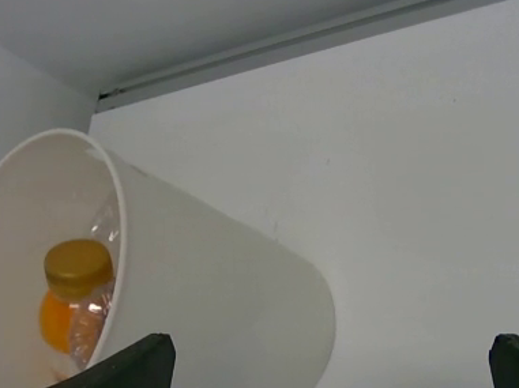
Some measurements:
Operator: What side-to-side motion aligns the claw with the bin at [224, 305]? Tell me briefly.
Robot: 0.071 meters to the left.
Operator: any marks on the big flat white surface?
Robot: a few small dark specks and faint scuffs
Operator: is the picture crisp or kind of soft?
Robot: kind of soft and a bit grainy
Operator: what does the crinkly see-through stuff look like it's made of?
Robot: it looks like thin clear plastic.
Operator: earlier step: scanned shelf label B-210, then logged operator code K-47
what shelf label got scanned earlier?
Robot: the shelf label scanned was B-210.
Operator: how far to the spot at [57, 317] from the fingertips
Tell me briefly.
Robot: My estimate: 0.271 meters.
